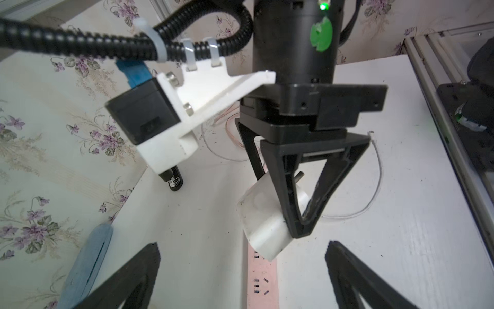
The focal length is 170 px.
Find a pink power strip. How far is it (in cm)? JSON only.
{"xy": [263, 283], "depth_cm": 25.8}
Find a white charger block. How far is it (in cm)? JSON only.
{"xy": [264, 227], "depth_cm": 13.5}
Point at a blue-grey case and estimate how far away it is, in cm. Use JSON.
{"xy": [88, 260], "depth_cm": 37.6}
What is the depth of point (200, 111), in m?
0.097
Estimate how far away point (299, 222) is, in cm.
13.1
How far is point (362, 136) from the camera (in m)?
0.111
